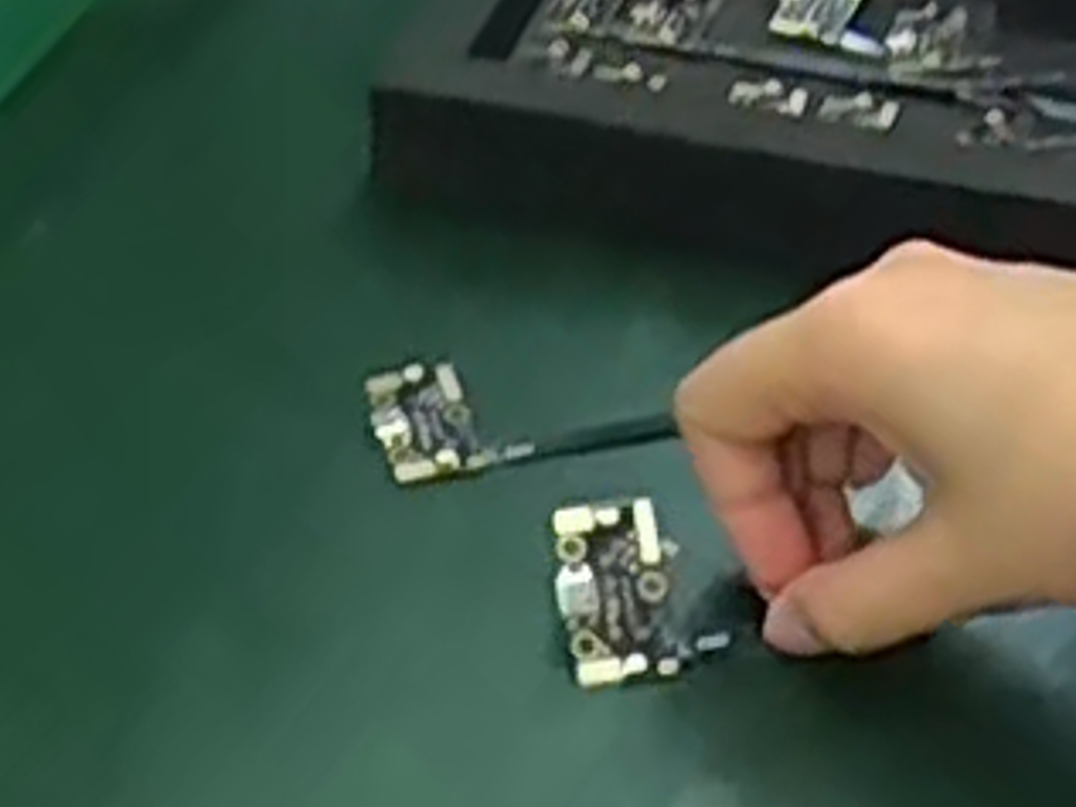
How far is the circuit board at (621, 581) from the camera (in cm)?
39.0
